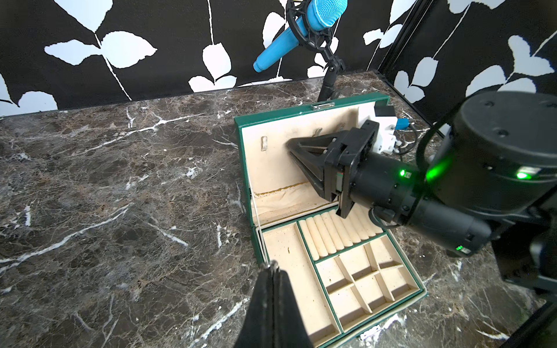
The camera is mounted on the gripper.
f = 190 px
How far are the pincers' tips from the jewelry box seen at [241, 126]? 0.170 m
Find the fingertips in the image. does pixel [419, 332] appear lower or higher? lower
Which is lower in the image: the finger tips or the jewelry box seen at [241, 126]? the finger tips
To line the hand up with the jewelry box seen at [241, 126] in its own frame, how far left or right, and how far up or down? left: 0.038 m, up: 0.027 m
